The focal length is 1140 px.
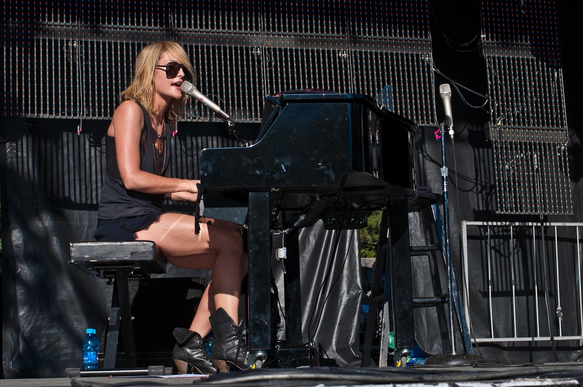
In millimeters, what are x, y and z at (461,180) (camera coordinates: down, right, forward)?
(-101, 1365, 9117)

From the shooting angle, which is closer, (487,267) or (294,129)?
(294,129)

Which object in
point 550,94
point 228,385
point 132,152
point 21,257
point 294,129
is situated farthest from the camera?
point 550,94

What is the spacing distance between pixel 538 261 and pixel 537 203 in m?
0.52

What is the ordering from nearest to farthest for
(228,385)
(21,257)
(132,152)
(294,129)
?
(228,385) < (294,129) < (132,152) < (21,257)

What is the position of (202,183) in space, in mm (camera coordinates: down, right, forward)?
(-36, -311, 3977)

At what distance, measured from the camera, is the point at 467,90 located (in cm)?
924

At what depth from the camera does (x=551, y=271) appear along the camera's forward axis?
29.9 feet

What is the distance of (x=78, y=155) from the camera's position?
833 centimetres

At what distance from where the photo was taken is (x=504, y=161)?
29.4 feet

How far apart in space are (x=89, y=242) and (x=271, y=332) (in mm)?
1154

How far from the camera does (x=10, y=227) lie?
7.91 meters

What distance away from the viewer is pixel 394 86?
30.1 feet

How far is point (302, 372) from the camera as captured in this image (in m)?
2.52

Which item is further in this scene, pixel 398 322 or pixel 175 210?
pixel 175 210

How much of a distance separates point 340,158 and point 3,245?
4.43m

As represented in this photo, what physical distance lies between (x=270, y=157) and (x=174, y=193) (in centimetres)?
155

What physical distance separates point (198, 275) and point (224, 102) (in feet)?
4.51

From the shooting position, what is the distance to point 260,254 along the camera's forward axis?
402cm

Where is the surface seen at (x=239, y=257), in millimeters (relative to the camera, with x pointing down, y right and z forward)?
(285, -231, 5031)

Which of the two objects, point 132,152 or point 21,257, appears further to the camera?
point 21,257

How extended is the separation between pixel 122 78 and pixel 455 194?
9.12 ft

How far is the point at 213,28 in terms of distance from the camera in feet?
28.8
